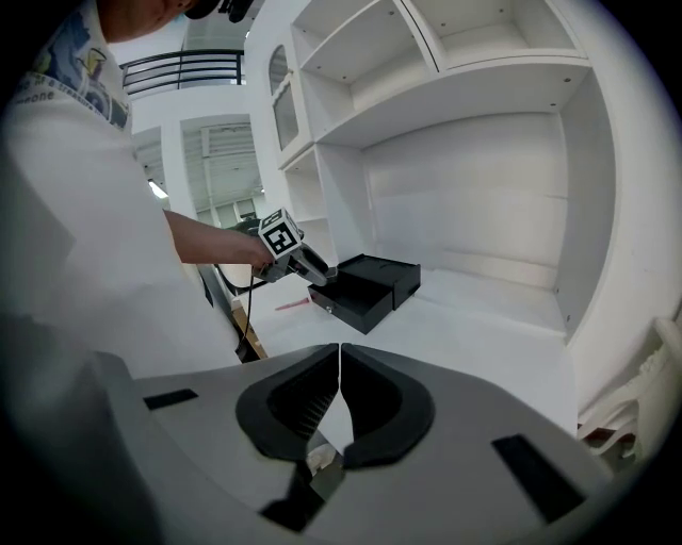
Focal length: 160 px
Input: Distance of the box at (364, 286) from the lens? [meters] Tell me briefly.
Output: That's 0.469 m.
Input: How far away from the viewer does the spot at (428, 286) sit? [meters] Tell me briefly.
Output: I'd say 0.445 m.
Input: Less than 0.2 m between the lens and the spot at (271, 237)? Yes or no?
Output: no
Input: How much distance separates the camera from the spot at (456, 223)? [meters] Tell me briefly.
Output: 0.452 m from the camera.
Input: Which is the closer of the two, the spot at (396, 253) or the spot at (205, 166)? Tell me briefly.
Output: The closer one is the spot at (396, 253).
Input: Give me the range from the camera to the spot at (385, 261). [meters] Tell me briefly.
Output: 0.538 m, roughly.
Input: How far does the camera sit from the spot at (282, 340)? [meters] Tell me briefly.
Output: That's 0.368 m.
